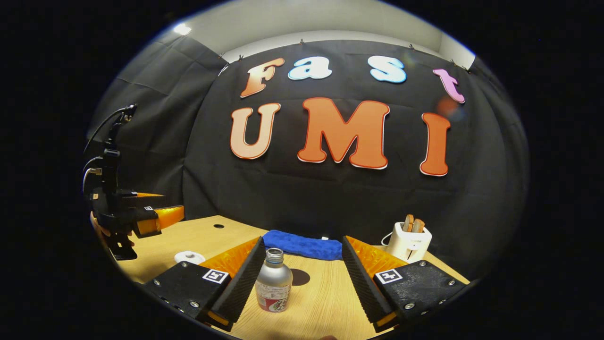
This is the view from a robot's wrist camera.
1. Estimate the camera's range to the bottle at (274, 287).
16.5 centimeters
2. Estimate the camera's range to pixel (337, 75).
58.1 centimeters
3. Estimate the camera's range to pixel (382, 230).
49.5 centimeters
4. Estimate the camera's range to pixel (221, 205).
68.5 centimeters
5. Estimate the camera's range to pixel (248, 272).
8.5 centimeters
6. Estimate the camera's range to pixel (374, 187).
49.7 centimeters
